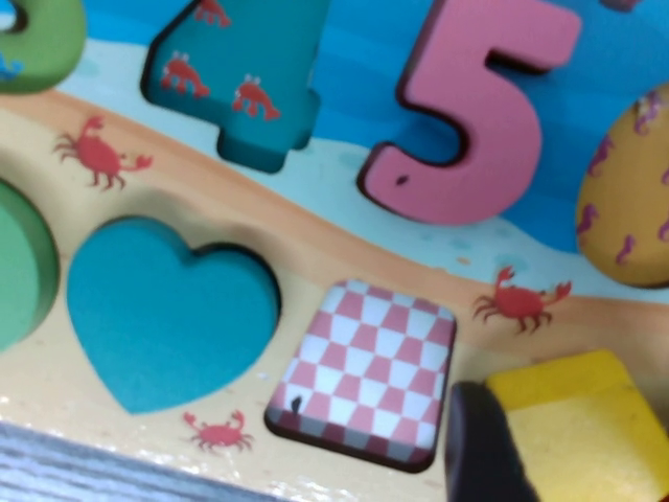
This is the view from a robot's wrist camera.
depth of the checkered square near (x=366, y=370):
12 cm
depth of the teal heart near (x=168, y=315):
11 cm
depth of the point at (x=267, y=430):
12 cm
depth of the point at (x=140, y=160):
11 cm
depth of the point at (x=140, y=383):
11 cm
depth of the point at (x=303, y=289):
11 cm
